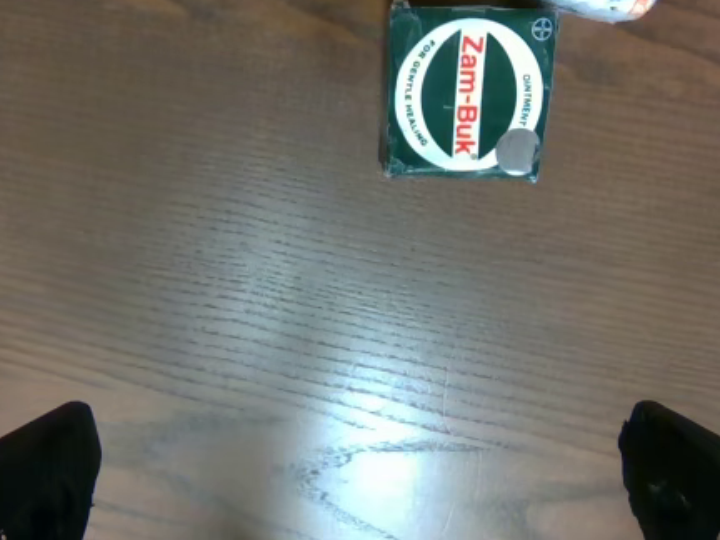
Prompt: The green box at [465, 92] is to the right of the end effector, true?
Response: yep

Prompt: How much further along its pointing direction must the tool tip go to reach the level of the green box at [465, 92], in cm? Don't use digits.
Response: fourteen centimetres

